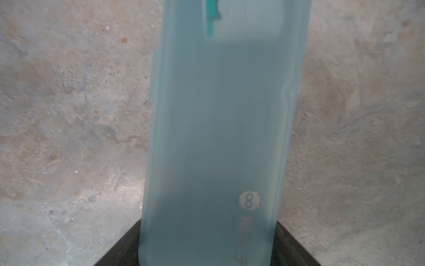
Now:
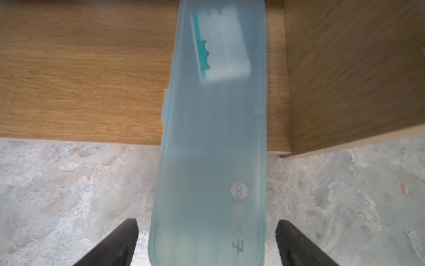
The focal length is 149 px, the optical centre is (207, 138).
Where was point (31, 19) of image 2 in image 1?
out of view
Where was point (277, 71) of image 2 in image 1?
out of view
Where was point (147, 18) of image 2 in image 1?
out of view
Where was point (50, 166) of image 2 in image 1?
out of view
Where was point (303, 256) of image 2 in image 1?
on the gripper
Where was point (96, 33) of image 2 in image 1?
out of view
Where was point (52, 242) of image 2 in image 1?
out of view
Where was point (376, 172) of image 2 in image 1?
out of view
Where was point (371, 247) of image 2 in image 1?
out of view
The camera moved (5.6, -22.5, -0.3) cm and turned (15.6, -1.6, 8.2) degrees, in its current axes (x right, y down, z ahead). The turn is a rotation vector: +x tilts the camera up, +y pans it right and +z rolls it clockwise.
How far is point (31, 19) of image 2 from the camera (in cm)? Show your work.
In image 1: out of view, so can't triangulate
Depth ≈ 15.7 cm
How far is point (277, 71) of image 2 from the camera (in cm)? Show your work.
In image 1: out of view, so can't triangulate
Depth ≈ 13.5 cm
